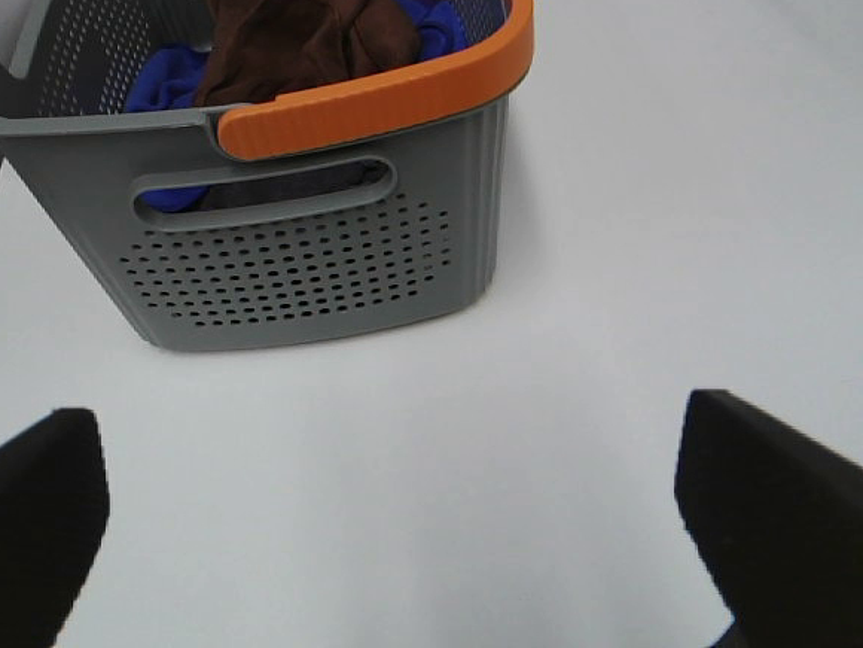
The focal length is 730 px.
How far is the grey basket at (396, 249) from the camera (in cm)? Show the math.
Physical size ≈ 29.2 cm
Edge pixels: (16, 51), (476, 298)
Size in the image = √((476 − 16)² + (298 − 51)²) = 522 px
Distance from the camera = focal length × physical size / size in the image = 730 × 29.2 / 522 = 40.8 cm
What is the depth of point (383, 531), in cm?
37.3
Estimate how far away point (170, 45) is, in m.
0.630
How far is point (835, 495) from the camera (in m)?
0.085
